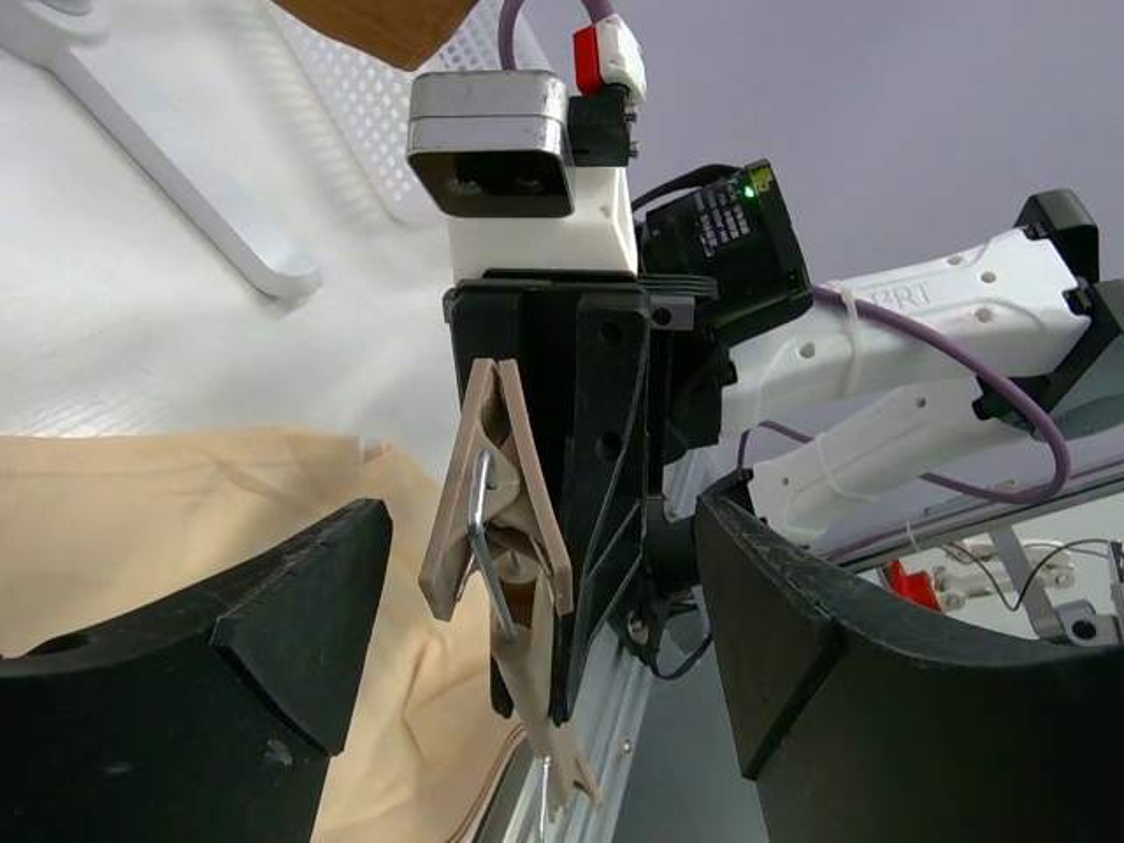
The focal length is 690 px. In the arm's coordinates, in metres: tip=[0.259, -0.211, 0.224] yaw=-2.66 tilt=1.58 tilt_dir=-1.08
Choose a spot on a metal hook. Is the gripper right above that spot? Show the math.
Metal hook: at (482, 469)
Spot straight below the gripper: (101, 710)
Gap right in the picture ≈ -0.021 m (as if seen from straight overhead; perspective puts the point's pixel right of the landing spot)
Gap up in the picture ≈ -0.004 m
Picture right, in the arm's axes = (cos(yaw), sin(yaw)) = (cos(-2.66), sin(-2.66)) = (-0.886, -0.463)
Picture up, in the arm's axes = (-sin(yaw), cos(yaw)) = (0.463, -0.886)
Move = gap right × picture right + gap up × picture up = -0.021 × (-0.886, -0.463) + (-0.004) × (0.463, -0.886) = (0.017, 0.013) m
Goal = tip + move = (0.259, -0.211) + (0.017, 0.013) = (0.276, -0.198) m
Distance to move = √(0.017² + 0.013²) = 0.021 m
Lined up (within 0.02 m)? 0.021 ≥ 0.02, so no
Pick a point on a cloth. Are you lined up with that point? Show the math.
Cloth: at (115, 522)
Spot straight below the gripper: (101, 710)
Gap right in the picture ≈ -0.024 m (as if seen from straight overhead; perspective puts the point's pixel right of the landing spot)
Gap up in the picture ≈ 0.070 m
Picture right, in the arm's axes = (cos(yaw), sin(yaw)) = (cos(-2.66), sin(-2.66)) = (-0.886, -0.463)
Picture up, in the arm's axes = (-sin(yaw), cos(yaw)) = (0.463, -0.886)
Move = gap right × picture right + gap up × picture up = -0.024 × (-0.886, -0.463) + 0.070 × (0.463, -0.886) = (0.054, -0.051) m
Goal = tip + move = (0.259, -0.211) + (0.054, -0.051) = (0.313, -0.262) m
Distance to move = √(0.054² + (-0.051)²) = 0.074 m
Lined up (within 0.02 m)? 0.074 ≥ 0.02, so no
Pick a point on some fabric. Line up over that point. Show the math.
Fabric: at (399, 34)
Spot straight below the gripper: (101, 710)
Gap right in the picture ≈ -0.053 m (as if seen from straight overhead; perspective puts the point's pixel right of the landing spot)
Gap up in the picture ≈ 0.198 m
Picture right, in the arm's axes = (cos(yaw), sin(yaw)) = (cos(-2.66), sin(-2.66)) = (-0.886, -0.463)
Picture up, in the arm's axes = (-sin(yaw), cos(yaw)) = (0.463, -0.886)
Move = gap right × picture right + gap up × picture up = -0.053 × (-0.886, -0.463) + 0.198 × (0.463, -0.886) = (0.139, -0.151) m
Goal = tip + move = (0.259, -0.211) + (0.139, -0.151) = (0.398, -0.362) m
Distance to move = √(0.139² + (-0.151)²) = 0.205 m
Lined up to begin with (within 0.02 m)? 0.205 ≥ 0.02, so no
